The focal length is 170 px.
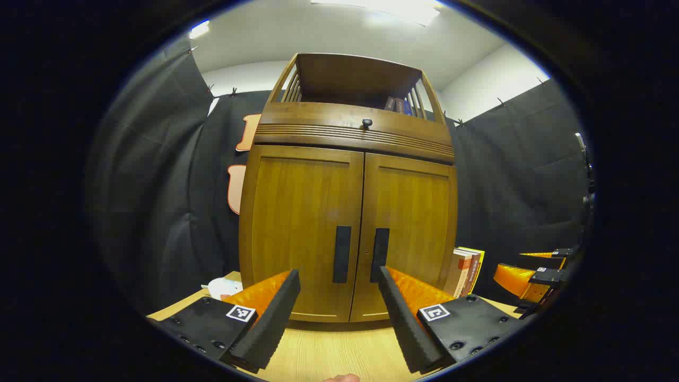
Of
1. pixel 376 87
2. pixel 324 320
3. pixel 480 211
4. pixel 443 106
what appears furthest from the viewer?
pixel 443 106

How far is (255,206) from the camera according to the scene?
34.2cm

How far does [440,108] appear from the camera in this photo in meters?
0.435

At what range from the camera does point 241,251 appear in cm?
32.1

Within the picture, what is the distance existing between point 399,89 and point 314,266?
0.905 metres

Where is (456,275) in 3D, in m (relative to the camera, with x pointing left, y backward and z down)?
(-0.349, -0.353, 0.273)

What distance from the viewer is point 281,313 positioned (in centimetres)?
7.8

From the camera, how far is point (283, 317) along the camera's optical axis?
78 mm

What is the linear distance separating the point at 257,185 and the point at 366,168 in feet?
0.824

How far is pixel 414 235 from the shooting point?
15.07 inches

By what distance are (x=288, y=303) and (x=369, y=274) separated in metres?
0.309

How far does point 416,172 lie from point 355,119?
21.7 centimetres

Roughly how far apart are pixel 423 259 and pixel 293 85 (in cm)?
87.8

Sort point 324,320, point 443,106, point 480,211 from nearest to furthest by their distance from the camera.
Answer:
point 324,320 → point 480,211 → point 443,106

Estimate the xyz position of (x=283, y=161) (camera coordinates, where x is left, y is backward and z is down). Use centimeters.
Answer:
(12.4, -36.3, -8.4)

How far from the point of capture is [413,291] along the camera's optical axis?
0.092 m

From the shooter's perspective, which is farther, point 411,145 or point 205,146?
point 205,146

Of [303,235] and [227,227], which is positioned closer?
[303,235]

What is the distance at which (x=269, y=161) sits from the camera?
14.15 inches

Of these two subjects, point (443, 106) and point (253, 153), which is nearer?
point (253, 153)

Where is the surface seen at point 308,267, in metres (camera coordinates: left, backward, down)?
(0.067, -0.345, 0.189)

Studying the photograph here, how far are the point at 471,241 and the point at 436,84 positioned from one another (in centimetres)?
203.6

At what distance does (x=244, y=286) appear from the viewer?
31.5 cm
